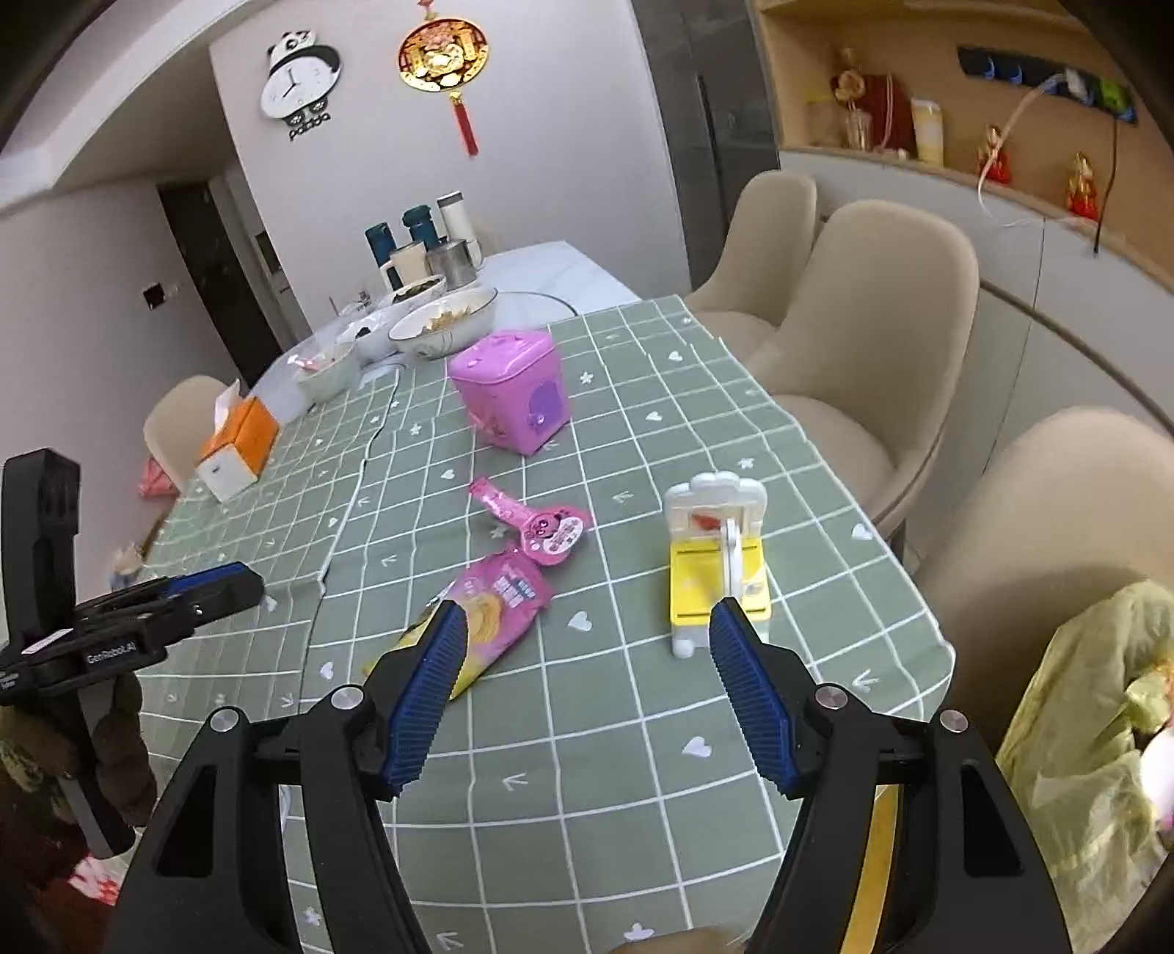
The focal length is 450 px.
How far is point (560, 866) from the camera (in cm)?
17.0
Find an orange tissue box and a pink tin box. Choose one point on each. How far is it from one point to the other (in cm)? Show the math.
Orange tissue box: at (239, 444), depth ≈ 49.3 cm
Pink tin box: at (509, 400), depth ≈ 36.0 cm
Offset in the image plane ≈ 42.3 cm
Depth offset = 49.3 − 36.0 = 13.3 cm
Distance = √(offset in the image plane² + depth offset²) = √(42.3² + 13.3²) = 44.3 cm
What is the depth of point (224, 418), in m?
0.49
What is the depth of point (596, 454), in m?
0.39
